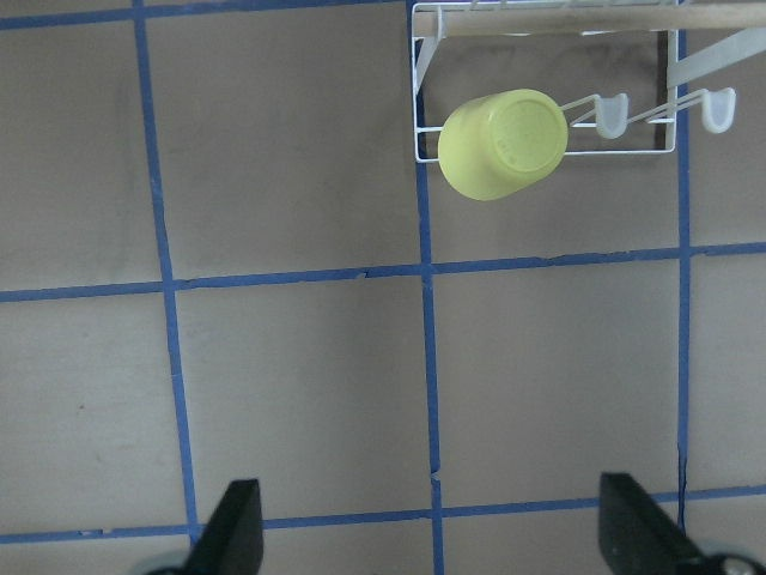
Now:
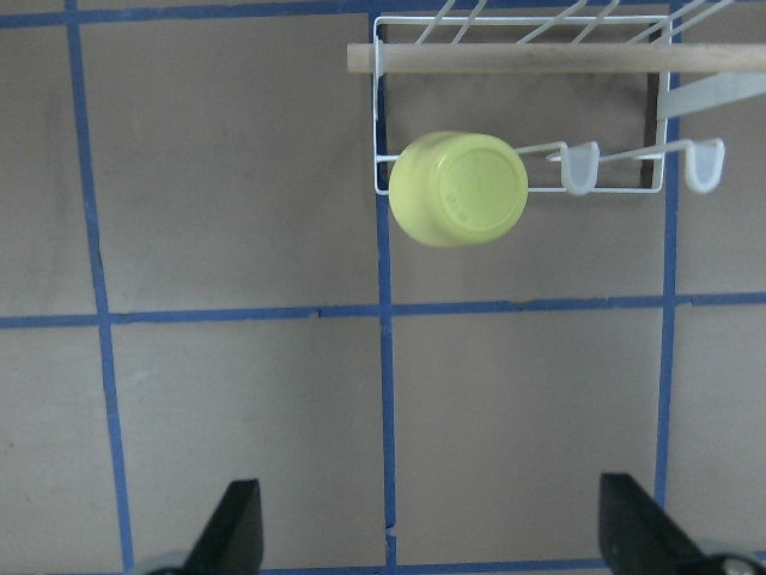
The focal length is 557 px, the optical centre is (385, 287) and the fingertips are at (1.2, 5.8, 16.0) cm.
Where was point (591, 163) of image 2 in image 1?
[622, 111]
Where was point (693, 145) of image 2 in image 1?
[708, 92]
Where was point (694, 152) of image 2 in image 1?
[710, 97]
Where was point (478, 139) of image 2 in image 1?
[523, 93]
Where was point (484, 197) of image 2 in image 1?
[530, 142]
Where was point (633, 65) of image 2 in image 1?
[655, 24]
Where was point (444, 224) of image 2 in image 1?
[496, 166]
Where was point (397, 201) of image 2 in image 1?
[447, 155]
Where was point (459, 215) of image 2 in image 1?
[509, 158]
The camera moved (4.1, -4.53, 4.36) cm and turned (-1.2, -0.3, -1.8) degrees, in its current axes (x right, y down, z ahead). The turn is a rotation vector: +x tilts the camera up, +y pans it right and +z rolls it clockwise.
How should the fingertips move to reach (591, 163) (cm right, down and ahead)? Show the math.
Same point in image 1: (622, 111)
Lens distortion: small
Corrected for the turn = (622, 111) rotated by (1.2, 0.3, 1.8) degrees = (633, 105)
Disparity in y = 105 − 163 = -58 px
Pixels from centre = 105 − 287 = -182 px
Depth = (focal length × move down − pixels from centre × move ahead) / disparity = (557 × (-4.53) − (-182) × 4.36) / (-58) = (-2523.21 − (-793.52)) / (-58) = -1729.69 / (-58) = 29.8 cm
Right of the camera = (x − centre x) × depth / focal length = (591 − 385) × 29.8 / 557 = 11.0 cm
Down from the camera = (y − centre y) × depth / focal length = (163 − 287) × 29.8 / 557 = -6.6 cm
Offset = (right, down, depth) − fingertips = (11.0, -6.6, 29.8) − (1.2, 5.8, 16.0) = (9.8, -12.4, 13.8) cm
Is that point where the fingertips would close? no
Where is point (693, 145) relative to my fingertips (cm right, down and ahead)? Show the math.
Same point in image 1: (708, 92)
Lens distortion: small
Corrected for the turn = (708, 92) rotated by (1.2, 0.3, 1.8) degrees = (721, 89)
Disparity in y = 89 − 145 = -56 px
Pixels from centre = 89 − 287 = -198 px
Depth = (focal length × move down − pixels from centre × move ahead) / disparity = (557 × (-4.53) − (-198) × 4.36) / (-56) = (-2523.21 − (-863.28)) / (-56) = -1659.93 / (-56) = 29.6 cm
Right of the camera = (x − centre x) × depth / focal length = (693 − 385) × 29.6 / 557 = 16.4 cm
Down from the camera = (y − centre y) × depth / focal length = (145 − 287) × 29.6 / 557 = -7.5 cm
Offset = (right, down, depth) − fingertips = (16.4, -7.5, 29.6) − (1.2, 5.8, 16.0) = (15.2, -13.3, 13.6) cm
Is that point where the fingertips would close? no
